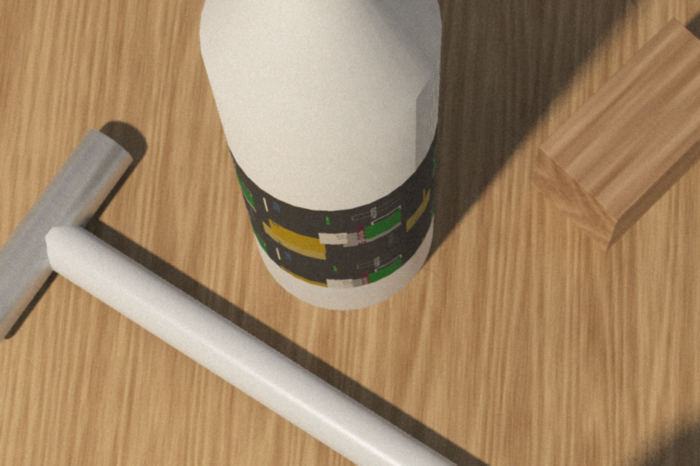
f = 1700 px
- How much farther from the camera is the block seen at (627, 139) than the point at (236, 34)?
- about 20.0cm
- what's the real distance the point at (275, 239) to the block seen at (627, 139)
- about 17.4cm
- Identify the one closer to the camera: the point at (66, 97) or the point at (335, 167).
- the point at (335, 167)
